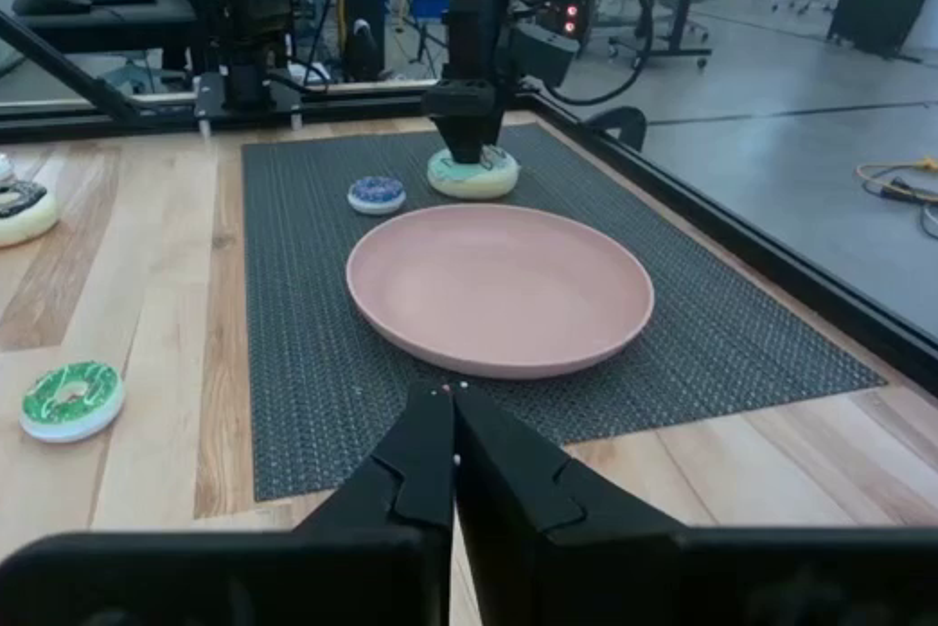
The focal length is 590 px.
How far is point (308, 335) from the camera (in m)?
0.368
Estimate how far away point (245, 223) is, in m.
0.494
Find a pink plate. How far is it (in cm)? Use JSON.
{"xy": [496, 290], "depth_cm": 40.1}
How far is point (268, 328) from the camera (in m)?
0.375
